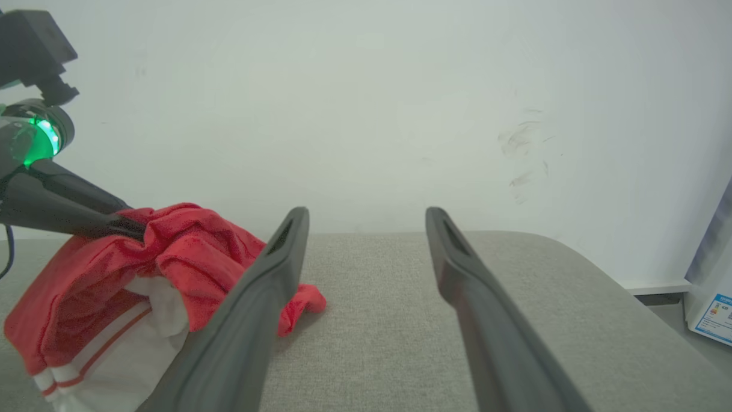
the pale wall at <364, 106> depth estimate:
0.563m
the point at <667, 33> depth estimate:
0.522m
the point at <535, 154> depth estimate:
0.610m
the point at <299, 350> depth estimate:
0.254m
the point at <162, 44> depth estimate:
0.512m
